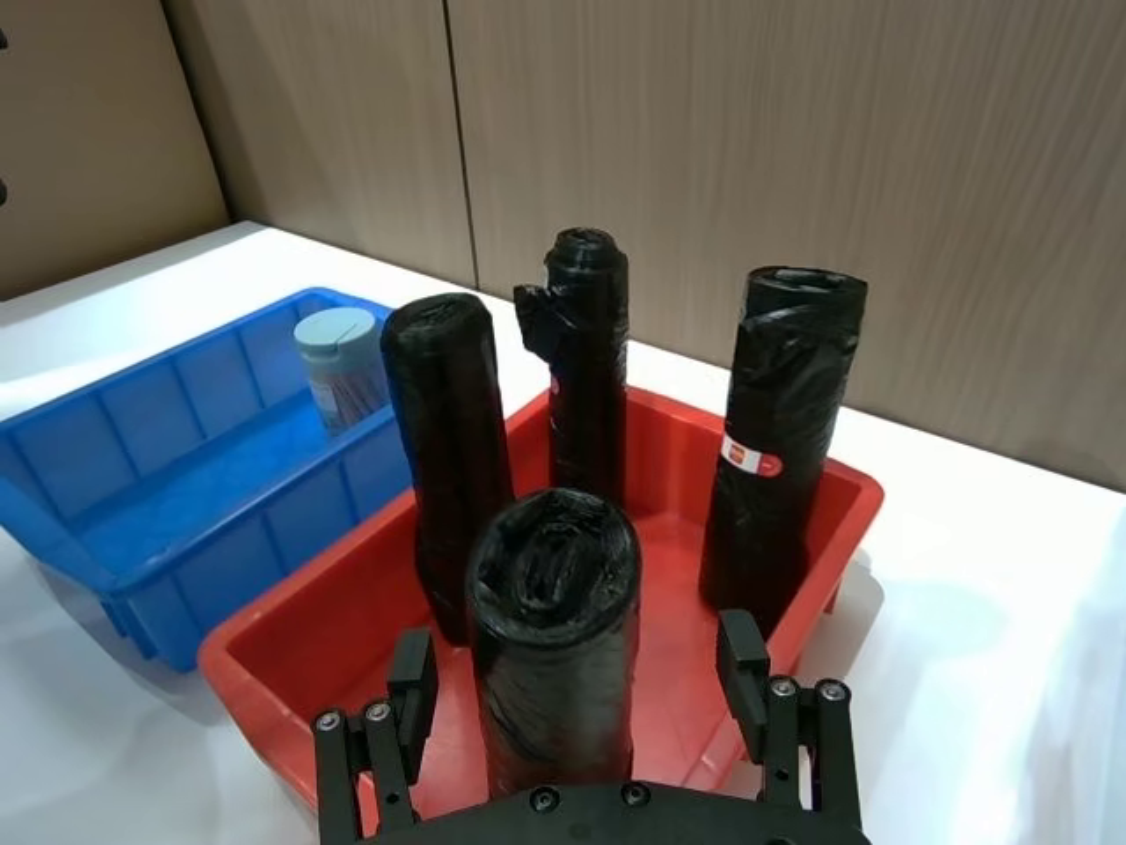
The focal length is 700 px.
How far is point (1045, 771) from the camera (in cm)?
27.5
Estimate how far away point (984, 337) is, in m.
0.409
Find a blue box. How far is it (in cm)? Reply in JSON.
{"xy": [106, 476], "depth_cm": 41.8}
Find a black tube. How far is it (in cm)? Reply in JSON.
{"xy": [555, 617], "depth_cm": 14.5}
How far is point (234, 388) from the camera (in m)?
0.469
